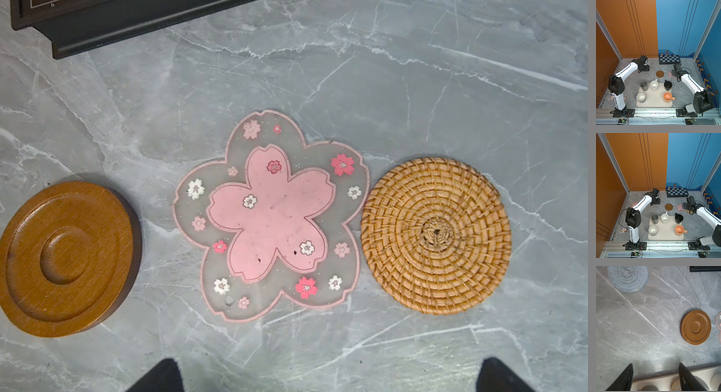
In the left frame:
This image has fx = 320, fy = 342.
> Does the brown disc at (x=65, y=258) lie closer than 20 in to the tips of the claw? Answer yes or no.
yes
